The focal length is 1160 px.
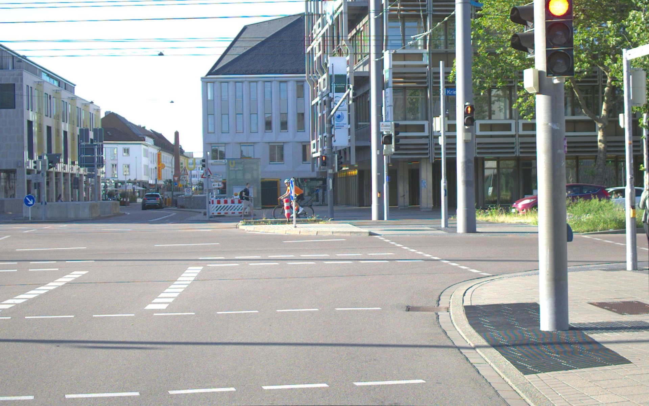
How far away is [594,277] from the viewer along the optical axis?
17474 mm

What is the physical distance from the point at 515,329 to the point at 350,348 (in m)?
2.12

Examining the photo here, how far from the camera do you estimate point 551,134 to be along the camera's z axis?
67.4 m

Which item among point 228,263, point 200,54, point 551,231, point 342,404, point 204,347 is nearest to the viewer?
point 342,404

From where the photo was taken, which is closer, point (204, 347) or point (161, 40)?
point (204, 347)

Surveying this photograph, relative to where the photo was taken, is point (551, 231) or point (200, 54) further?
point (200, 54)

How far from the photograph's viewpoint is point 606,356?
9.70 m

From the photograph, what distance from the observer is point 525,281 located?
17305 mm

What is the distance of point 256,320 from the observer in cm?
1256

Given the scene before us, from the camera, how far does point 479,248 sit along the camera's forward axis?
80.1 ft

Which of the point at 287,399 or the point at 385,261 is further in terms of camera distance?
the point at 385,261

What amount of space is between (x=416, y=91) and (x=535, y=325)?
181ft

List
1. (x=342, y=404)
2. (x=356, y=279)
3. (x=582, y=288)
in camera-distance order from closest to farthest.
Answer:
(x=342, y=404)
(x=582, y=288)
(x=356, y=279)

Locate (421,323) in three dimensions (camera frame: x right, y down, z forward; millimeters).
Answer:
(1046, 1308, 12248)

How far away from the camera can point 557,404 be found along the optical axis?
26.3 feet

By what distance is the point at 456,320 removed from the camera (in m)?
12.7

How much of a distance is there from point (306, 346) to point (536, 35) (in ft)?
176

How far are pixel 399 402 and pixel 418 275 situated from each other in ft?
34.7

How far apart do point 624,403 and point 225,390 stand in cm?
284

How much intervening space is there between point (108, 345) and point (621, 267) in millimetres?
11609

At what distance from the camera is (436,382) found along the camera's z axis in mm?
8825

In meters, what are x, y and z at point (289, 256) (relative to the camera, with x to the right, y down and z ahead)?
(-0.64, 1.13, 22.75)

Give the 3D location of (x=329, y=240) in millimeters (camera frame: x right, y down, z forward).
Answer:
(153, 964, 26896)
